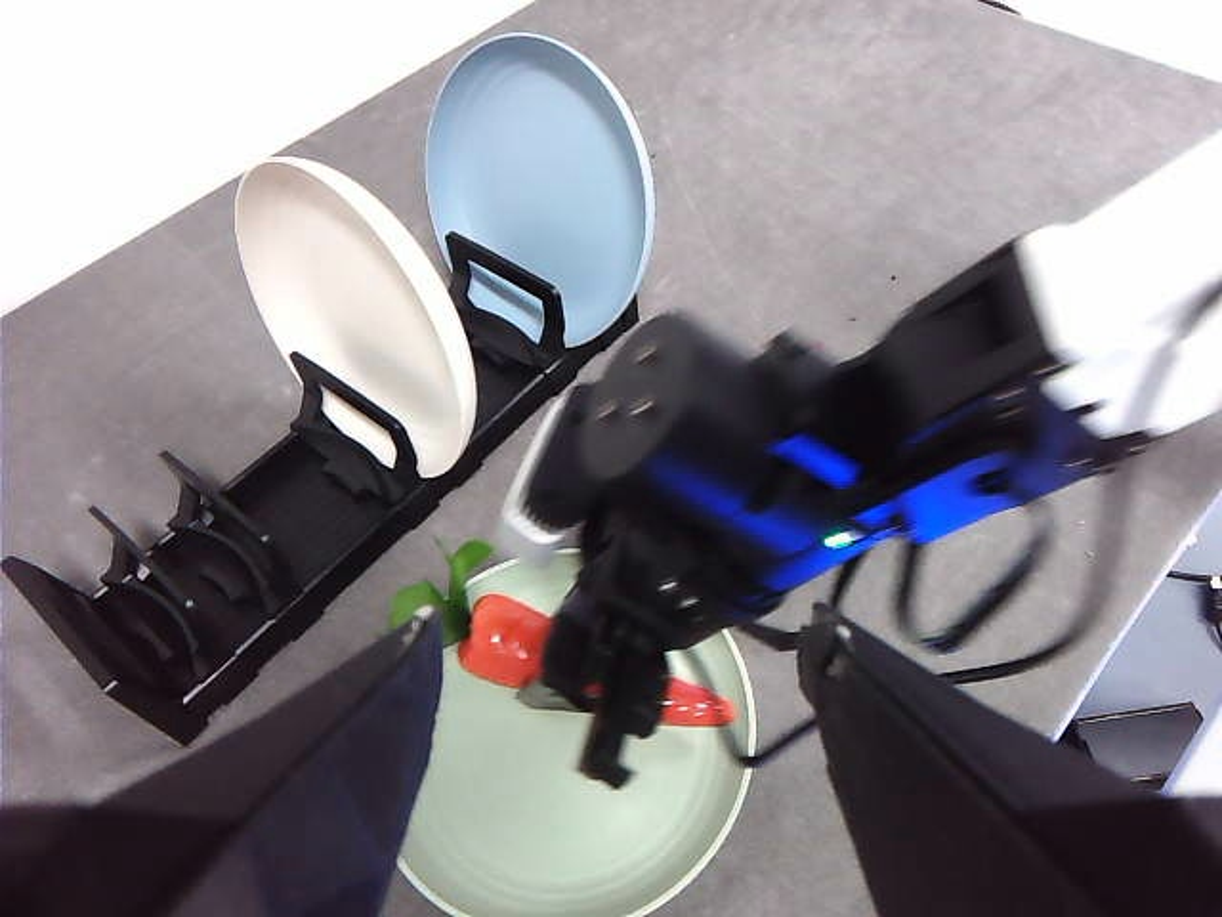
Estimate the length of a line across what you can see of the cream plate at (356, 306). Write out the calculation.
Actual size ≈ 19.3 cm
Opposite edges: (238, 186), (475, 422)
Apparent size = √((475 - 238)² + (422 - 186)²) = 334 px
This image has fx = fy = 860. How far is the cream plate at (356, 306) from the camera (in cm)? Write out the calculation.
Distance from the camera = focal length · actual size / apparent size = 860 · 19.3 / 334 = 49.7 cm
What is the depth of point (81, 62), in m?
0.66
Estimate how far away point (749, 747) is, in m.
0.45
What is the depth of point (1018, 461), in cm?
26.2
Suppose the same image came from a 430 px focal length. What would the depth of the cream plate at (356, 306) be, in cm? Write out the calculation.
Distance from the camera = focal length · actual size / apparent size = 430 · 19.3 / 334 = 24.8 cm
